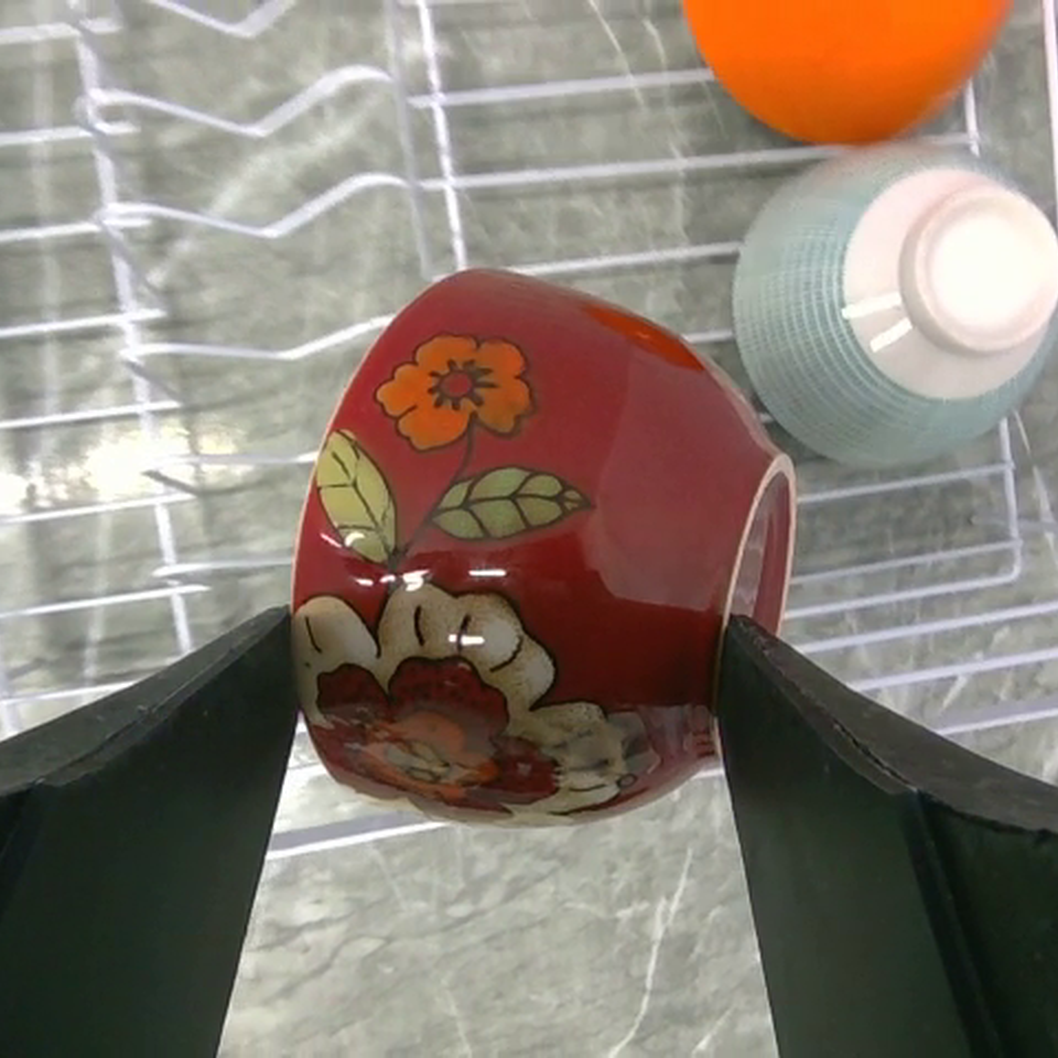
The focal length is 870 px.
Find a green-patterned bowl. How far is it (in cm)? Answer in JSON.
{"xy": [900, 276], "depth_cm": 25.7}
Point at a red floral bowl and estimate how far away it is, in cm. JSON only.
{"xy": [552, 501], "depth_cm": 13.2}
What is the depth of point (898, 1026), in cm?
7.5
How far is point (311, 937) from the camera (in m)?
0.328
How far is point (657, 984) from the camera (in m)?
0.346
